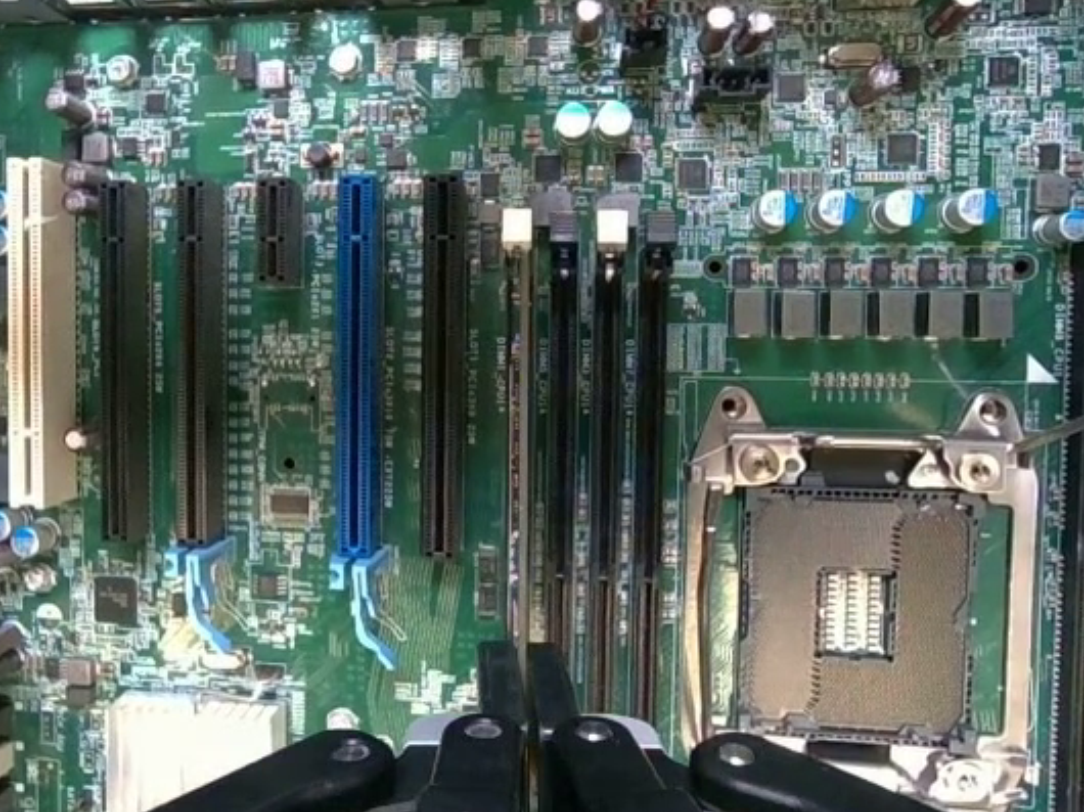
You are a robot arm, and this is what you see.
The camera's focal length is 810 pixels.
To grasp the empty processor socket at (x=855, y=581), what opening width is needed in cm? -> Approximately 4.8 centimetres.
